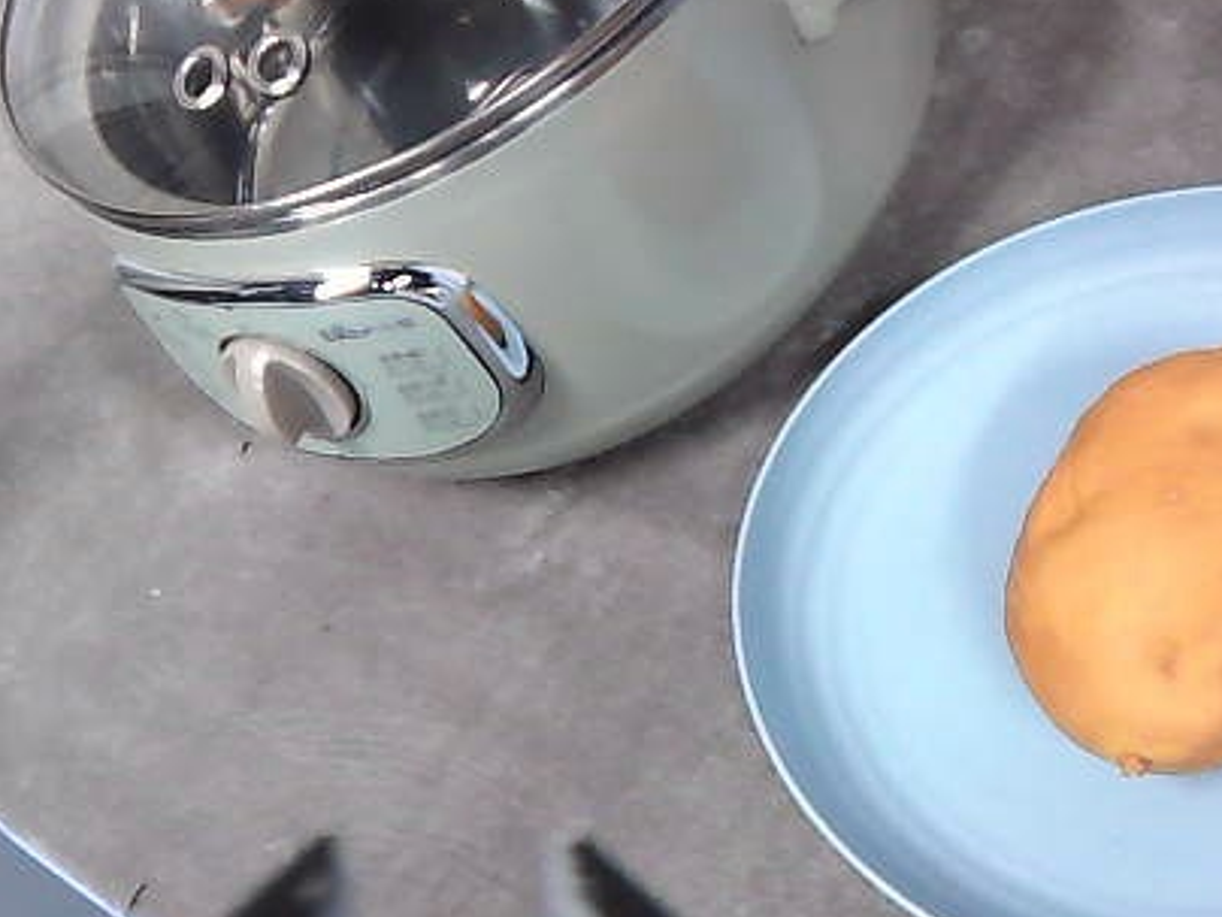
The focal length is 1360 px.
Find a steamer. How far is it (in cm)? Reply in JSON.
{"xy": [673, 219], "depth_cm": 32.5}
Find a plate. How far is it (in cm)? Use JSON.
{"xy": [881, 640], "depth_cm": 34.3}
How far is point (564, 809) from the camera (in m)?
0.369
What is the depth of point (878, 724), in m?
0.334
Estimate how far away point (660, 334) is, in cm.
34.9
